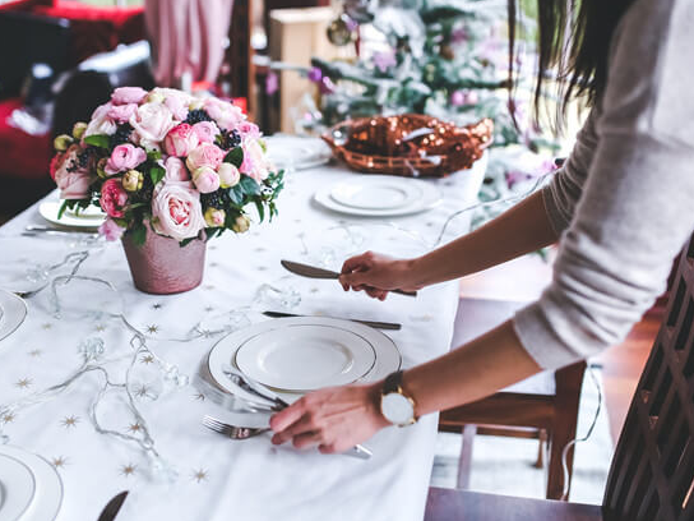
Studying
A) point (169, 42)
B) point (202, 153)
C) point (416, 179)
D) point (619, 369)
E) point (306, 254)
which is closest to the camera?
point (202, 153)

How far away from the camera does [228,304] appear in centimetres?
103

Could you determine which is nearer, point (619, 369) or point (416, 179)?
point (416, 179)

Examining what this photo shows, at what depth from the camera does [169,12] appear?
3640 millimetres

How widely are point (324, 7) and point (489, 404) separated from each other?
366 cm

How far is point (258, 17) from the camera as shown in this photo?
4.77m

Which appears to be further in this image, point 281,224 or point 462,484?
point 462,484

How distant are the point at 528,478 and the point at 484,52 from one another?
67.0 inches

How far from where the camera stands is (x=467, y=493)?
108 centimetres

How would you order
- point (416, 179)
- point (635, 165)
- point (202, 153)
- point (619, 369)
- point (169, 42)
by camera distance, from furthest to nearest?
point (169, 42) > point (619, 369) > point (416, 179) > point (202, 153) > point (635, 165)

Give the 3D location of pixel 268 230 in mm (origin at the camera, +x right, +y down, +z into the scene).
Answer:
(-145, -55, 1296)

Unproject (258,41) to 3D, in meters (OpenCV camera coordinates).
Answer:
(-0.61, -1.50, 4.80)

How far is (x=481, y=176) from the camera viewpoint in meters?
1.63

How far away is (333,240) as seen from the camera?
1250 millimetres

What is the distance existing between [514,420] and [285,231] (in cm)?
57

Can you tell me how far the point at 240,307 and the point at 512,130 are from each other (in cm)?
195

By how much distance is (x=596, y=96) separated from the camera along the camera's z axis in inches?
30.8

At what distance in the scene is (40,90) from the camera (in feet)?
11.7

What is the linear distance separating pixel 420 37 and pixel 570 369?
1.53m

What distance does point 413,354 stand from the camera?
90 centimetres

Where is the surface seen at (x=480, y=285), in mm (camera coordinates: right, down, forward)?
(550, 103, 2955)

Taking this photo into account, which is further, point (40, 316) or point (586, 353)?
point (40, 316)

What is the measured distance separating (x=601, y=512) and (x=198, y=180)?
760 millimetres
